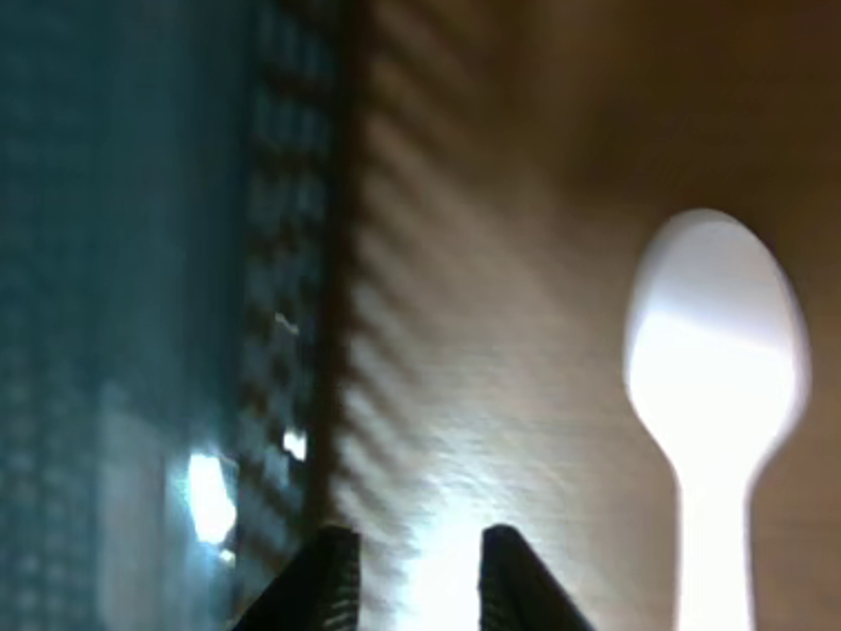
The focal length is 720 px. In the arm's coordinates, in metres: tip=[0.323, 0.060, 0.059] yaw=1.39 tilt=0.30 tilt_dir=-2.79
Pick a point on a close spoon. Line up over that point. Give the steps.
Close spoon: pixel (715, 338)
Going straight down, the gripper lands at: (466, 417)
Gap right in the image: about 0.052 m
Gap up in the image: about 0.020 m
Image right, in the arm's axes = (cos(yaw), sin(yaw)) = (cos(1.39), sin(1.39)) = (0.180, 0.984)
Image up, in the arm's axes = (-sin(yaw), cos(yaw)) = (-0.984, 0.180)
Move = gap right * image right + gap up * image up = 0.052 * (0.180, 0.984) + 0.020 * (-0.984, 0.180) = (-0.010, 0.055) m
Goal = tip + move = (0.323, 0.060) + (-0.010, 0.055) = (0.313, 0.115) m
Distance to move = sqrt((-0.010)^2 + 0.055^2) = 0.056 m
Lined up already (within 0.02 m)? 0.056 >= 0.02, so no
